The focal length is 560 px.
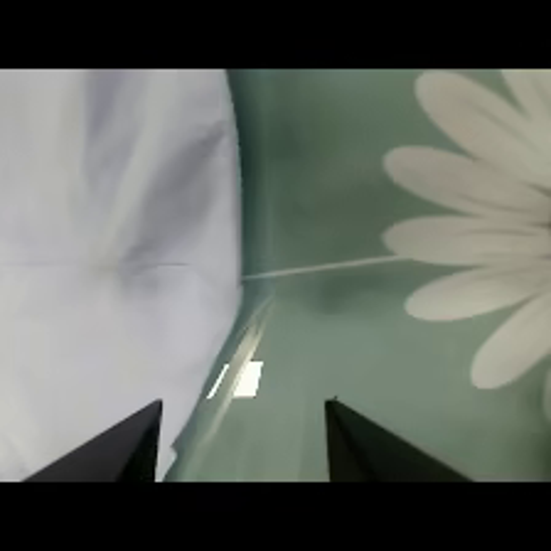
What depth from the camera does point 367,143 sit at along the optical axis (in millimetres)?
158

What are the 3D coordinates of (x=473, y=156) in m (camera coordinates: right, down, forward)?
(0.061, -0.039, 0.148)

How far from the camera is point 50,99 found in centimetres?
19.7

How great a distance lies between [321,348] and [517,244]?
0.073 metres

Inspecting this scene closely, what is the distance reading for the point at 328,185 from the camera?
16.9cm

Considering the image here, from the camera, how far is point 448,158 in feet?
0.496

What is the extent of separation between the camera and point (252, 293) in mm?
202

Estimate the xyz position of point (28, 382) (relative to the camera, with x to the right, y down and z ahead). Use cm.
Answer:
(-11.1, 4.0, 29.6)

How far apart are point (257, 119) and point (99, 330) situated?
0.124 m

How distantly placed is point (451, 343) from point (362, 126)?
7.3 centimetres

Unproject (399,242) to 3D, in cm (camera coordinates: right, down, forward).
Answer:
(4.8, -1.9, 16.9)

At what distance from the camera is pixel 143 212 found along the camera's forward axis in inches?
8.03

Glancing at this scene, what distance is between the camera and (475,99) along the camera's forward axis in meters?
0.142

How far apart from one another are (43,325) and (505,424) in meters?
0.198

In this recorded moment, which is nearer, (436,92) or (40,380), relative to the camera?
(436,92)

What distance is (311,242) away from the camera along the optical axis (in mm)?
181

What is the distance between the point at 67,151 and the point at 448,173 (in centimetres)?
13.2

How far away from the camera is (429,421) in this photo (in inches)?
7.79

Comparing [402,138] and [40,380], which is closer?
[402,138]

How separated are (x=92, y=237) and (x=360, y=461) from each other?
132 millimetres

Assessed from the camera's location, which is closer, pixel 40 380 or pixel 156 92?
pixel 156 92
